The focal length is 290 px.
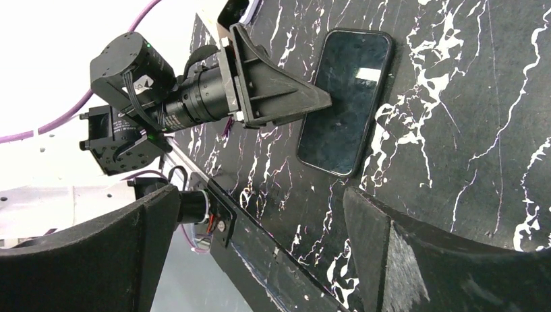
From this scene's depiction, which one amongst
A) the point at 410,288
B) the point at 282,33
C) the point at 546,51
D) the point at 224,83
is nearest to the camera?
the point at 410,288

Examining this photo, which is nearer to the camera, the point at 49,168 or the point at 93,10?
the point at 49,168

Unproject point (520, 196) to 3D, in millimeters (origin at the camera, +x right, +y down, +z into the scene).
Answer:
(170, 28, 201)

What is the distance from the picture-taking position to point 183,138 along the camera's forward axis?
0.709m

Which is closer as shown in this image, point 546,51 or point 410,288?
point 410,288

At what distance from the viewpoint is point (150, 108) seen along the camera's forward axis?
32.7 cm

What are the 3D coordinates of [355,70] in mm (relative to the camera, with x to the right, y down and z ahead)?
(83, -89, 304)

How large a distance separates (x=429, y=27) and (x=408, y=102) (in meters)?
0.067

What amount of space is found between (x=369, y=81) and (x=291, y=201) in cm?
18.2

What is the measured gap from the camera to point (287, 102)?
0.290 meters

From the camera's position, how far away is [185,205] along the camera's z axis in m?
0.522

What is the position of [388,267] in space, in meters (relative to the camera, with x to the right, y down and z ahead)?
(0.036, 0.035, 0.092)

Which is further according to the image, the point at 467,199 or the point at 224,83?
the point at 224,83

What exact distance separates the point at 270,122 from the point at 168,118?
15.3 cm

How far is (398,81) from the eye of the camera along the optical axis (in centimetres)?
27.7

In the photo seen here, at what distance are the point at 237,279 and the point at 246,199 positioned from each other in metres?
0.133

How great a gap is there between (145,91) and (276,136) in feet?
0.618

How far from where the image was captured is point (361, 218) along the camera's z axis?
11.8 centimetres

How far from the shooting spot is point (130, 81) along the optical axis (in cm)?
27.1

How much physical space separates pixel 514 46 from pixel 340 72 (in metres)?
0.151

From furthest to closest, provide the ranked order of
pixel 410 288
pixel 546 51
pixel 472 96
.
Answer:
pixel 472 96, pixel 546 51, pixel 410 288

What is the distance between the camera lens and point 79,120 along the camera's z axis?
33.3 cm

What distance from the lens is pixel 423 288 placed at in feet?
0.232
